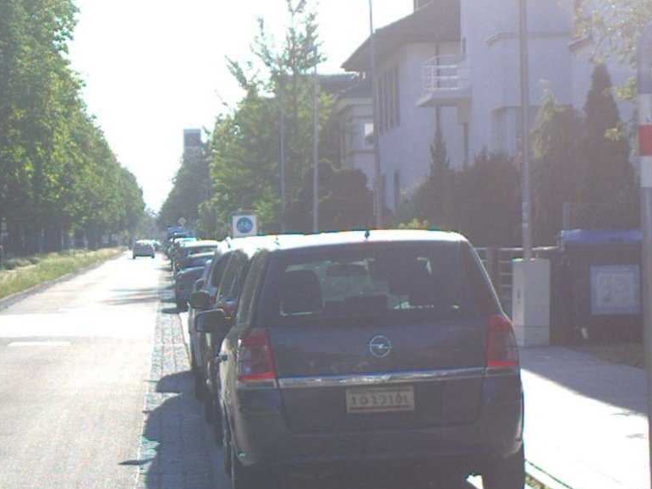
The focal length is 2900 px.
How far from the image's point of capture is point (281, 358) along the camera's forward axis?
16551 mm

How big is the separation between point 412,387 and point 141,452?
593cm

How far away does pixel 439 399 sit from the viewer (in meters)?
16.5

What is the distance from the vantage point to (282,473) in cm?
1686

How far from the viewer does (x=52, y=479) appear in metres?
19.6

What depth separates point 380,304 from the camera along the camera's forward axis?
16.5 meters

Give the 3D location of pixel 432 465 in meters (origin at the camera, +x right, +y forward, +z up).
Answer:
(0.60, 16.48, -1.25)

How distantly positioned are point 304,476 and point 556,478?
1892mm

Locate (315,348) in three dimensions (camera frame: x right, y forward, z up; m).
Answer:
(-0.06, 16.44, -0.59)

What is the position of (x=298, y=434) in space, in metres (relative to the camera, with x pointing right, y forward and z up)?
(-0.15, 16.36, -1.06)

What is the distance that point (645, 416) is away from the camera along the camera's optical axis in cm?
2273

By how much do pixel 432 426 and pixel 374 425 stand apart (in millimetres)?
331

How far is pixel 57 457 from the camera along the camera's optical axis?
70.8ft

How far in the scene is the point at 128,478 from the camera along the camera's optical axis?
64.3ft

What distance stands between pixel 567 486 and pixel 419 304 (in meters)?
1.97

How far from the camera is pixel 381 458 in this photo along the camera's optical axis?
1641cm
